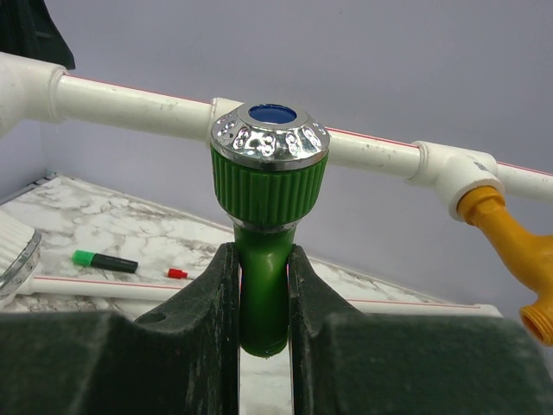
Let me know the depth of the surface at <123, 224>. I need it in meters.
0.690

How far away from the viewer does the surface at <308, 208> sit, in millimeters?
115

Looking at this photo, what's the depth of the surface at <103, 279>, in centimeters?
56.0

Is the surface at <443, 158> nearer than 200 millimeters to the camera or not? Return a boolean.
False

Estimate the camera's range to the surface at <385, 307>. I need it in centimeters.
66.1

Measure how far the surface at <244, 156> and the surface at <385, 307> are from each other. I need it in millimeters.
639

